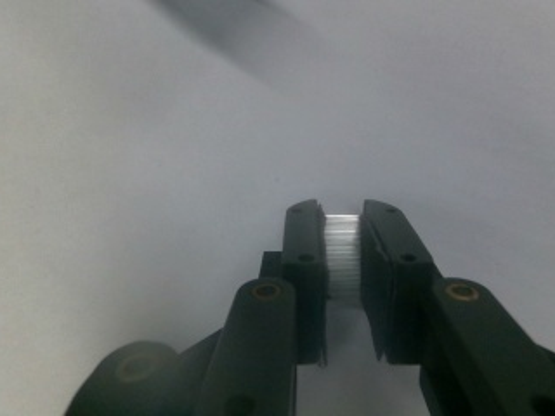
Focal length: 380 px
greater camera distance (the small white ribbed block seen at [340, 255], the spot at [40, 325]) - The spot at [40, 325].
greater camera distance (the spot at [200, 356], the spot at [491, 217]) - The spot at [491, 217].
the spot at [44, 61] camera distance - 136mm.
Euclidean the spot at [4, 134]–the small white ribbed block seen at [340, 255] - 121mm.
